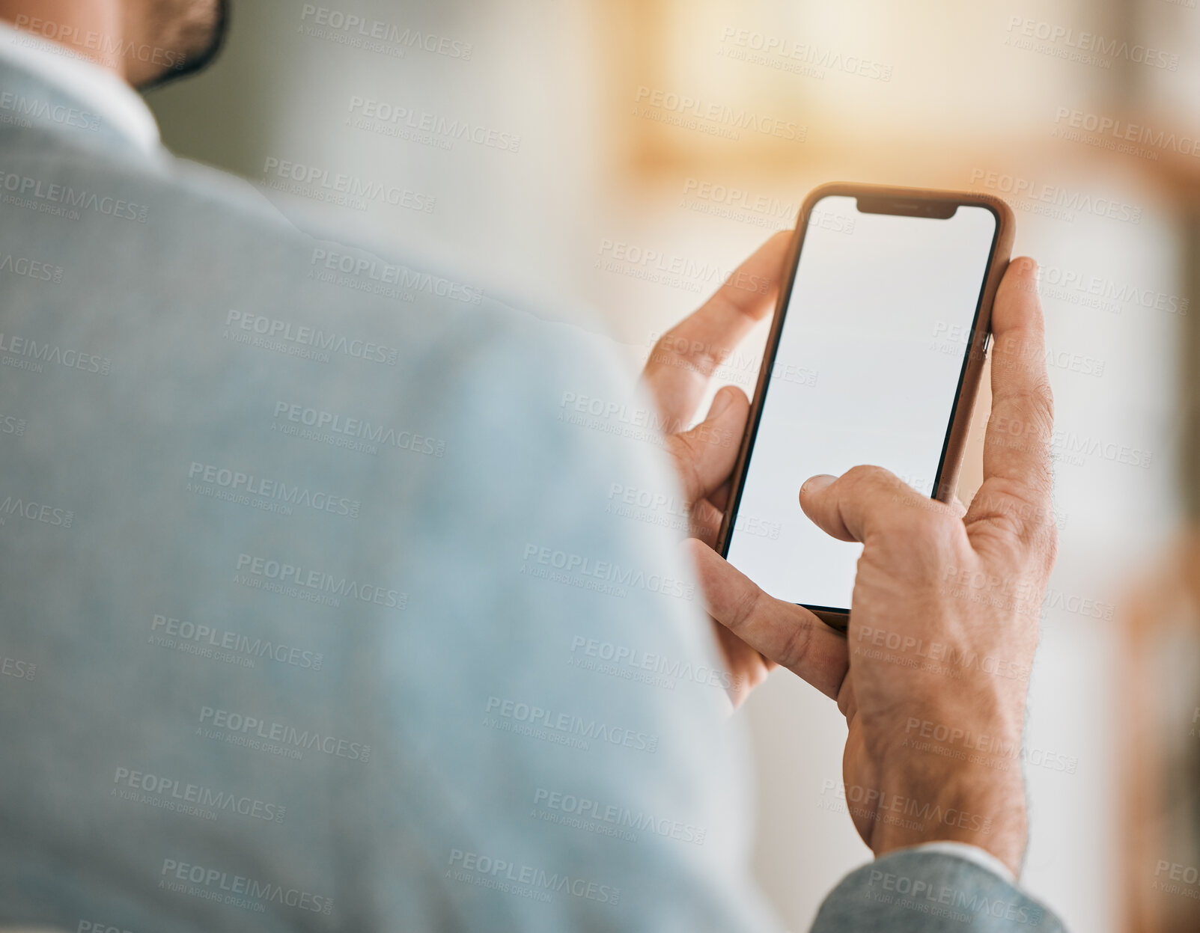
the spot at pixel column 68, row 732 → the smartphone at pixel column 862, row 371 length ... 0.264 metres
the spot at pixel column 895, row 432 → the spot at pixel column 706, row 444 length ... 0.060 metres
closest to lens, the smartphone or the spot at pixel column 108, row 491 ... the spot at pixel column 108, row 491
depth reading for the spot at pixel column 706, row 444 ... 0.375 metres
viewer distance to the spot at pixel column 68, row 732 ... 0.188 metres
